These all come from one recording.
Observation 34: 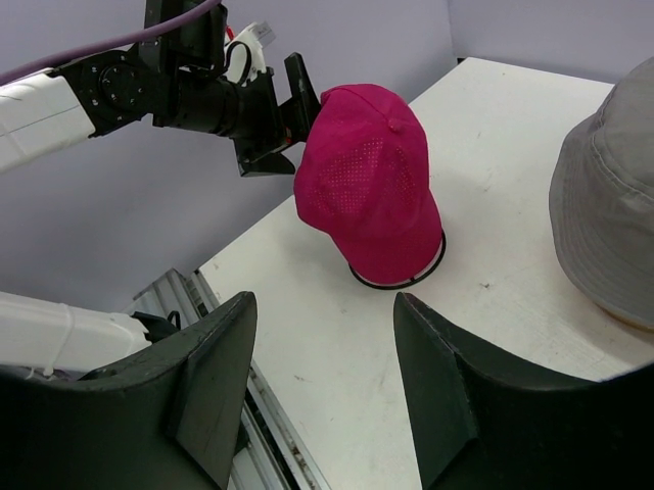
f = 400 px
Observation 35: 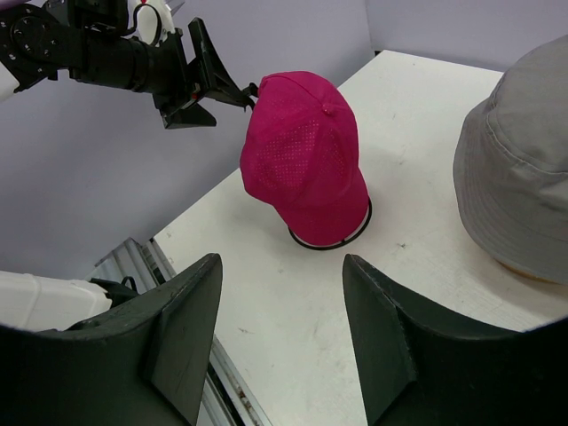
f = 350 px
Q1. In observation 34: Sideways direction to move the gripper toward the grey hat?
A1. right

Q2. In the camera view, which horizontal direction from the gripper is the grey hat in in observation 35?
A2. right

